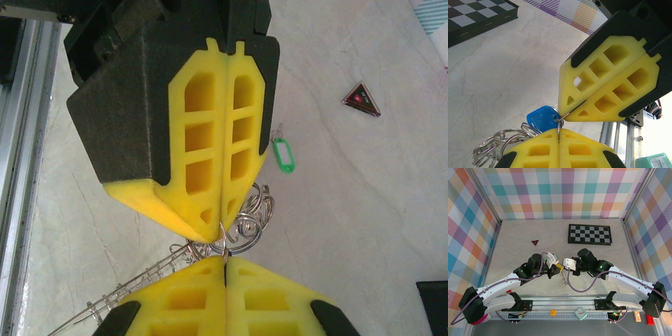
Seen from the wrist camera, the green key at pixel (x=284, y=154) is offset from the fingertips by 78 millimeters right.
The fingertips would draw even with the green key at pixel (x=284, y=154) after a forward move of 258 millimeters.
